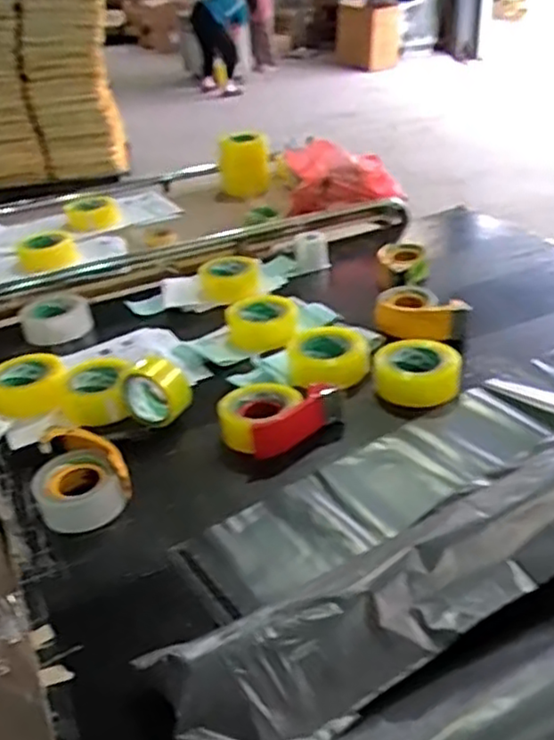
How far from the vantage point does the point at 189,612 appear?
72.7 centimetres

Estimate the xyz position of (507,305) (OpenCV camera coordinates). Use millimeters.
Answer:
(435, -121, 1304)

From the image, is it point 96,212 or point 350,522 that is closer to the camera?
point 350,522

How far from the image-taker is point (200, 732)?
548 mm

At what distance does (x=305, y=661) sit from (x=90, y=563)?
32.3 centimetres

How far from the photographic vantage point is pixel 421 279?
4.572 ft

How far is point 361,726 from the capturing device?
0.559 meters

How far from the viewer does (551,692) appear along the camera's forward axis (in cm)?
55.7

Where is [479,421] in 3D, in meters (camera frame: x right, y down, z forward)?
(0.300, 0.076, 1.011)

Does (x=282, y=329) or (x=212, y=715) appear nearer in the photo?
(x=212, y=715)

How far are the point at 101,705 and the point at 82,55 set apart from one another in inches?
94.14

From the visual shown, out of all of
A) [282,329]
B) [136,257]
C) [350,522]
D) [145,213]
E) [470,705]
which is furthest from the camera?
[145,213]

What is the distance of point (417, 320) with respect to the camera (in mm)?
1219

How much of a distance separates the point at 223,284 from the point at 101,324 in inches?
9.90

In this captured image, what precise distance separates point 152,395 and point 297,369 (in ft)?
0.779

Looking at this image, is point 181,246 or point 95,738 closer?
point 95,738

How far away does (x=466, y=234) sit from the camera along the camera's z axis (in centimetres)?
160.5

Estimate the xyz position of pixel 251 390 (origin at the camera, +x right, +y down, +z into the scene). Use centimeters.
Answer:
(-3.7, 3.0, 101.3)

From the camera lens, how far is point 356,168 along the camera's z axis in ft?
5.438

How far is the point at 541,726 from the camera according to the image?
53.7 centimetres

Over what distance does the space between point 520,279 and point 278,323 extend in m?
0.524

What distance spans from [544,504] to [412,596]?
7.90 inches

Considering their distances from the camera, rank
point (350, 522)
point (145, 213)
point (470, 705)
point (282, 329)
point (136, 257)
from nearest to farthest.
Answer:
1. point (470, 705)
2. point (350, 522)
3. point (282, 329)
4. point (136, 257)
5. point (145, 213)
